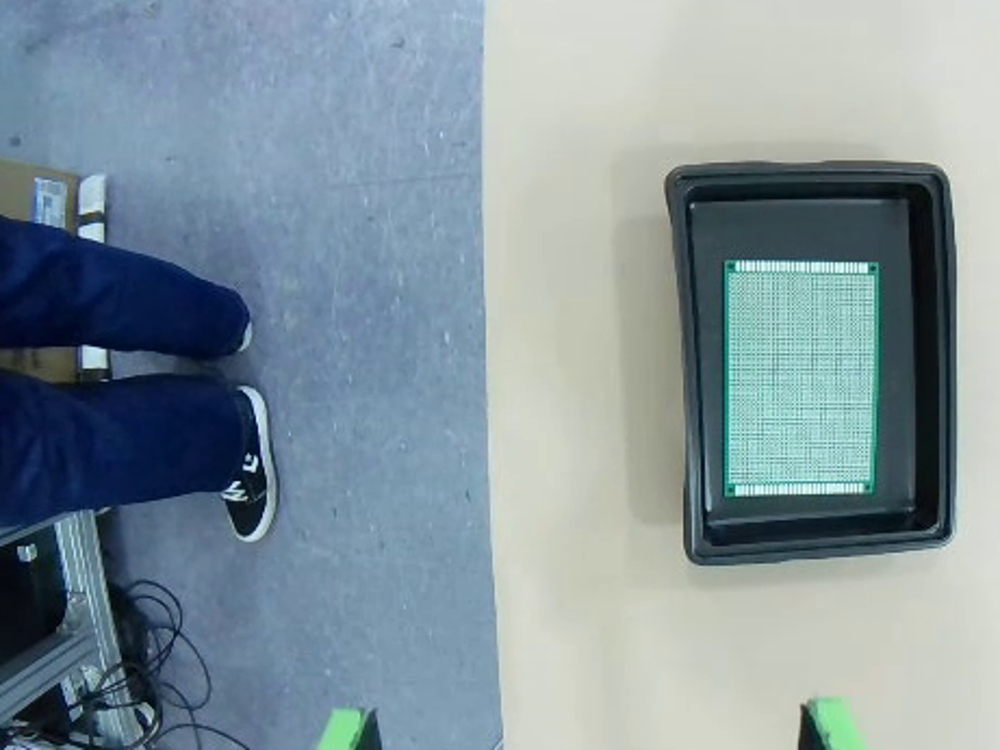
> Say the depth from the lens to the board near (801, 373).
38.3 cm
